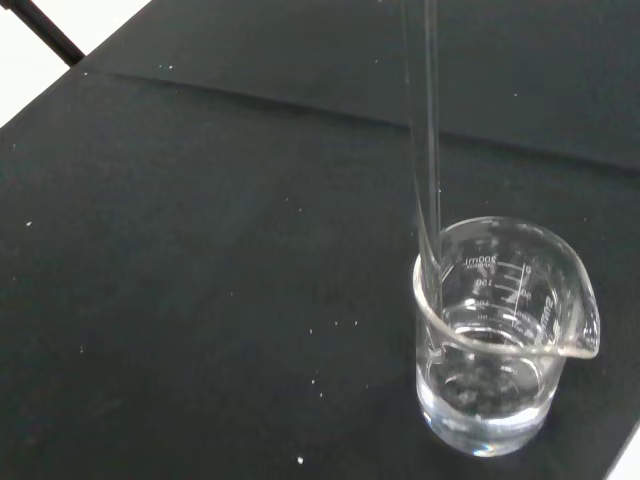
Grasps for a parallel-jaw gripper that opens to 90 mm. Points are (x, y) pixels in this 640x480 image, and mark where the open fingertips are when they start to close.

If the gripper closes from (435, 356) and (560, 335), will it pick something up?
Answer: No

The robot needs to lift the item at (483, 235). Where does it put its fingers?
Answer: [[394, 298], [613, 341]]

